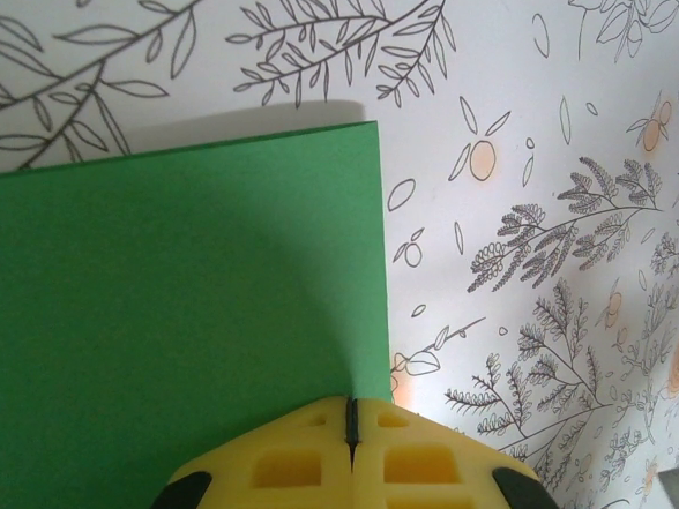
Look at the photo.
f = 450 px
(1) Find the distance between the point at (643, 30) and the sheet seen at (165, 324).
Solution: 15.5 centimeters
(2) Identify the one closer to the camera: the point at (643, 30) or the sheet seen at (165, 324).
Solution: the sheet seen at (165, 324)
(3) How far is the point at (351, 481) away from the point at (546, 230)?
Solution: 9.4 centimeters
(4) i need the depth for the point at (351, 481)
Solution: 6.1 centimeters
